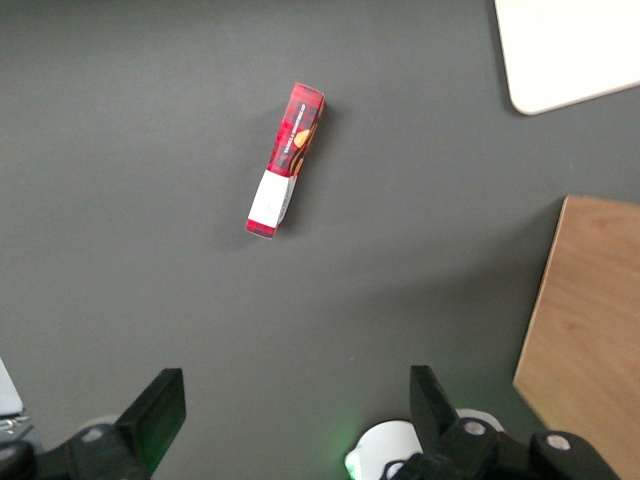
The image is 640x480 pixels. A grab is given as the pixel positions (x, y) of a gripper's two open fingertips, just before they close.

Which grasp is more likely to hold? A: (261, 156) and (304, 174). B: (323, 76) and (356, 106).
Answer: A

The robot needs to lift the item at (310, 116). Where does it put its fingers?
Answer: [[265, 155], [302, 170]]

